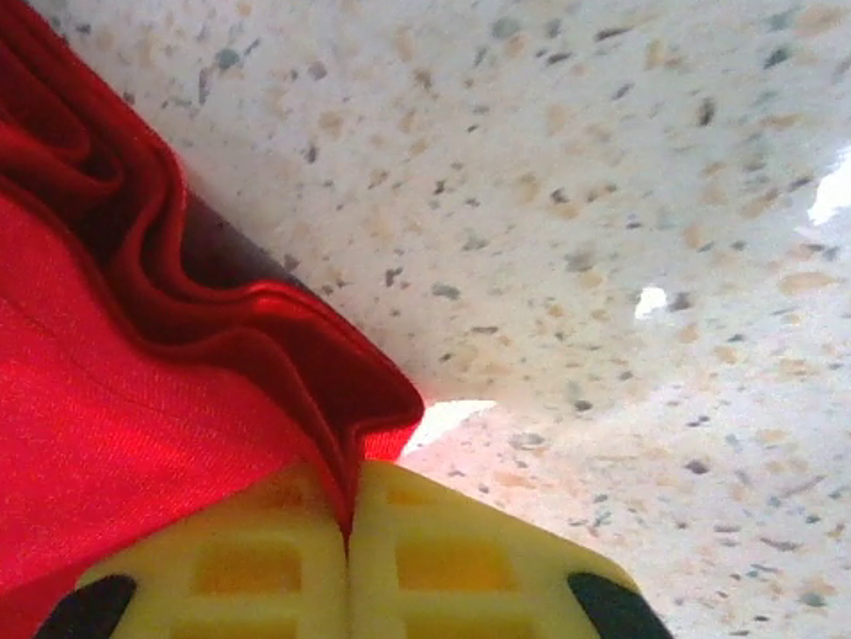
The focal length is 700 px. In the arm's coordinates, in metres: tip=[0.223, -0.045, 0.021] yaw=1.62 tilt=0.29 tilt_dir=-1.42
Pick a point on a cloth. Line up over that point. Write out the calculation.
Cloth: at (9, 388)
Spot straight below the gripper: (365, 455)
Gap right in the picture ~ -0.051 m
Gap up in the picture ~ 0.009 m
Picture right, in the arm's axes = (cos(yaw), sin(yaw)) = (cos(1.62), sin(1.62)) = (-0.049, 0.999)
Picture up, in the arm's axes = (-sin(yaw), cos(yaw)) = (-0.999, -0.049)
Move = gap right * picture right + gap up * picture up = -0.051 * (-0.049, 0.999) + 0.009 * (-0.999, -0.049) = (-0.006, -0.051) m
Target = tip + move = (0.223, -0.045) + (-0.006, -0.051) = (0.217, -0.096) m
Distance to move = sqrt((-0.006)**2 + (-0.051)**2) = 0.051 m
Lined up to begin with (within 0.02 m)? 0.051 >= 0.02, so no
